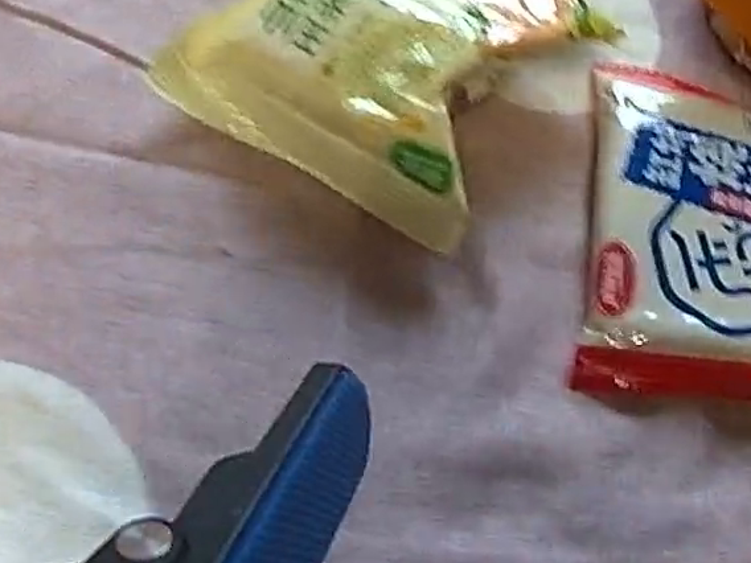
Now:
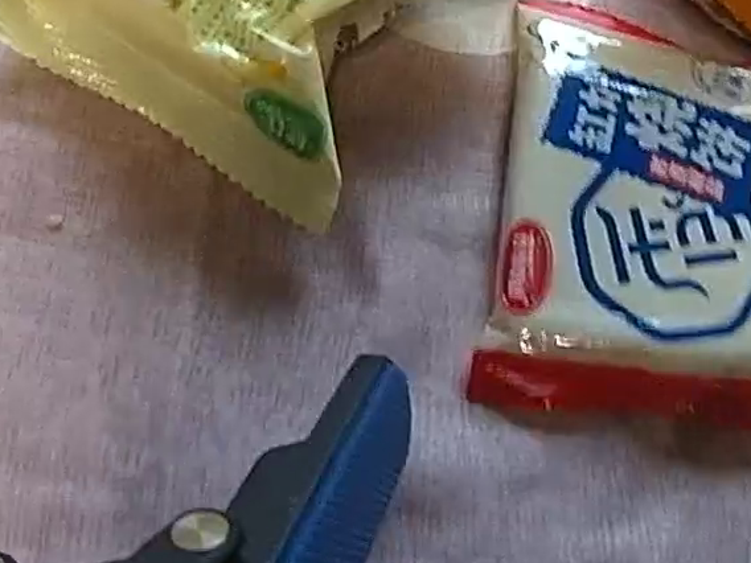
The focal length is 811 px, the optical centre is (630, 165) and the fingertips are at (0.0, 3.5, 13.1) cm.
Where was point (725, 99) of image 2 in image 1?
out of view
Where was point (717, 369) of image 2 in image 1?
out of view
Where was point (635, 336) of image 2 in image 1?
[706, 333]
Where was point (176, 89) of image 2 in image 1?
[326, 142]
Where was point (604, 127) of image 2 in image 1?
[673, 167]
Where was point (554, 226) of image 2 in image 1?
[636, 246]
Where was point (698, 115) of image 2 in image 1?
[749, 156]
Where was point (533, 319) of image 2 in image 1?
[623, 320]
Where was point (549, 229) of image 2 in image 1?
[632, 249]
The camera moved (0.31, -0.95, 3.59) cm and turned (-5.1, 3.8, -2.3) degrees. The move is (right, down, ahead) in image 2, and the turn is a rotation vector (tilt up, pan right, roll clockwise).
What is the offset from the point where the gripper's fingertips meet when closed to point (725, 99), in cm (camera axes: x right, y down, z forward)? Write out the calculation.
Same point in image 1: out of view, so can't triangulate
Depth by eye ≈ 17.9 cm
Right of the camera = (x − centre x) × depth / focal length = (725 − 630) × 17.9 / 811 = 2.1 cm
Down from the camera = (y − centre y) × depth / focal length = (99 − 165) × 17.9 / 811 = -1.5 cm
Offset = (right, down, depth) − fingertips = (2.1, -1.5, 17.9) − (0.0, 3.5, 13.1) = (2.1, -5.0, 4.8) cm
Between the fingers? no
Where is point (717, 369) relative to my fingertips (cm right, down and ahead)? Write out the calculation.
Same point in image 1: out of view, so can't triangulate
Depth by eye ≈ 14.9 cm
Right of the camera ≈ 1.6 cm
Down from the camera ≈ 3.9 cm
Offset = (right, down, depth) − fingertips = (1.6, 3.9, 14.9) − (0.0, 3.5, 13.1) = (1.6, 0.4, 1.8) cm
Between the fingers? no
